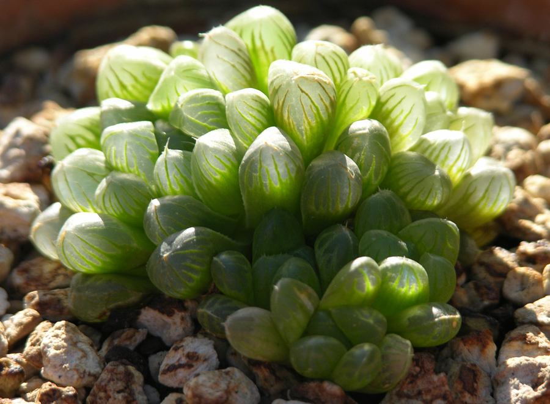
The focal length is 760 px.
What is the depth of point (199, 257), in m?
0.118
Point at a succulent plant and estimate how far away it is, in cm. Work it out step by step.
Location: (275, 196)
Opposite edges: (55, 156), (492, 218)
Apparent size = √((492 − 55)² + (218 − 156)²) = 441 px
Real size ≈ 7.1 cm
Depth = focal length × real size / apparent size = 760 × 7.1 / 441 = 12.2 cm
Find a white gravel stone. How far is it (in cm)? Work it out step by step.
Location: (69, 356)
Opposite edges: (49, 329), (91, 385)
Apparent size = √((91 − 49)² + (385 − 329)²) = 70 px
Real size ≈ 1.1 cm
Depth = focal length × real size / apparent size = 760 × 1.1 / 70 = 11.9 cm
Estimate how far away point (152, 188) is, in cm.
12.9
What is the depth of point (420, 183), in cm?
12.5
